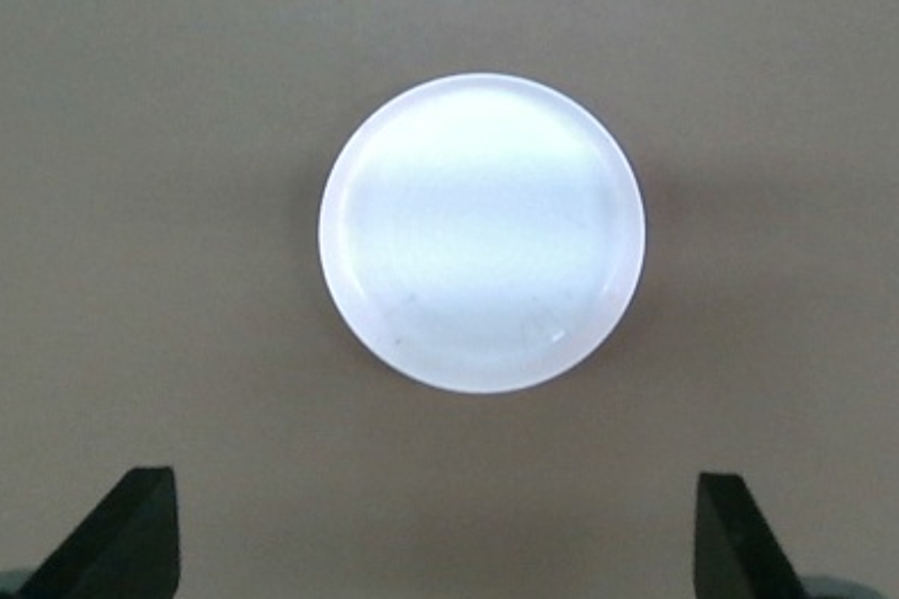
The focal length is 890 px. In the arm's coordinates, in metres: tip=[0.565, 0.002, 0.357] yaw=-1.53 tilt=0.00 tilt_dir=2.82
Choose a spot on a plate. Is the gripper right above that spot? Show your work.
Plate: pixel (481, 204)
Where the gripper would land: (481, 201)
Offset right in the image: about 0.001 m
Offset up in the image: about -0.002 m
Image right, in the arm's axes = (cos(yaw), sin(yaw)) = (cos(-1.53), sin(-1.53)) = (0.041, -0.999)
Image up, in the arm's axes = (-sin(yaw), cos(yaw)) = (0.999, 0.041)
Move = offset right * image right + offset up * image up = 0.001 * (0.041, -0.999) + (-0.002) * (0.999, 0.041) = (-0.002, -0.001) m
Goal = tip + move = (0.565, 0.002) + (-0.002, -0.001) = (0.563, 0.001) m
Length of the move = sqrt((-0.002)^2 + (-0.001)^2) = 0.002 m
Lined up (within 0.02 m)? 0.002 < 0.02, so yes
